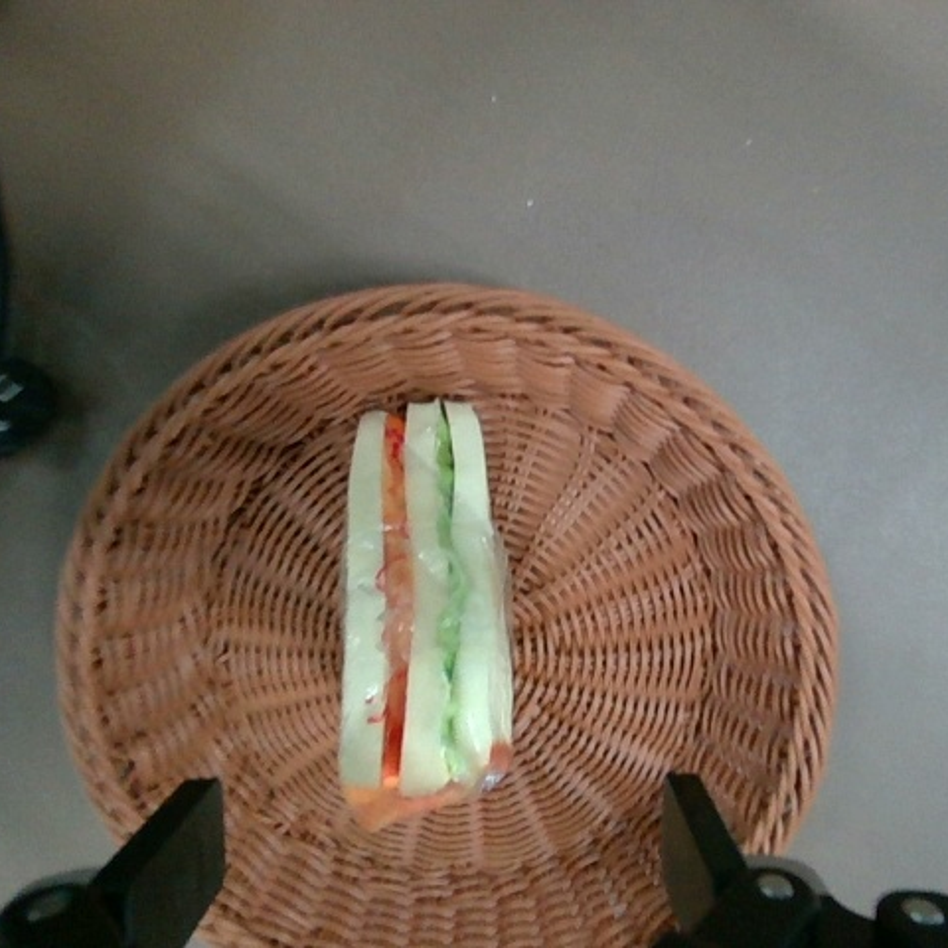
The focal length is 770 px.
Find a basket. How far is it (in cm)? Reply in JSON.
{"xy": [708, 593], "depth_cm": 32.2}
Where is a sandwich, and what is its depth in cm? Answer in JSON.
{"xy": [427, 621], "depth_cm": 23.6}
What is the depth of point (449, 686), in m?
0.225
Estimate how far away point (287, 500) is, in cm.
31.3
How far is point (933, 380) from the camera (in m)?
0.318
